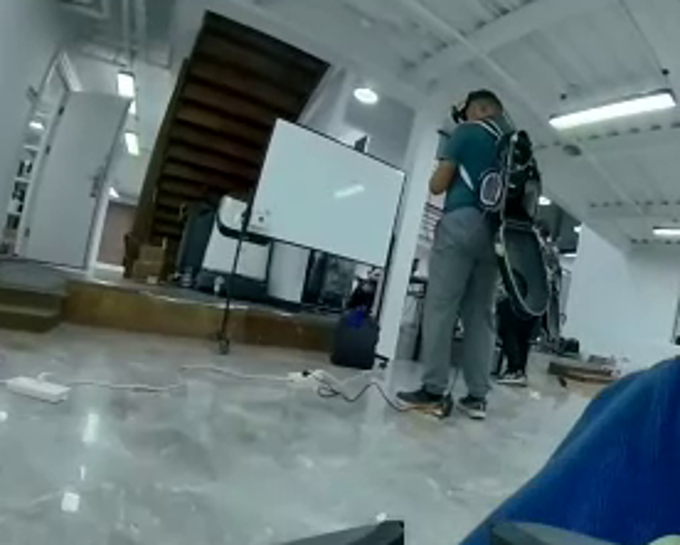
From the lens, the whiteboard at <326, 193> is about 296.3 cm away.
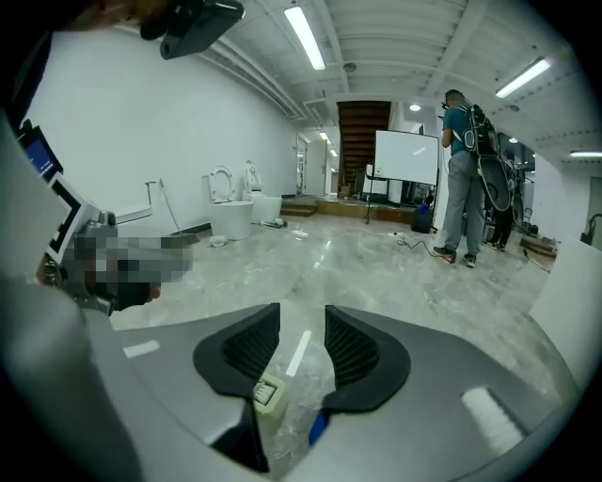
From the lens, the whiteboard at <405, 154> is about 190.6 cm away.
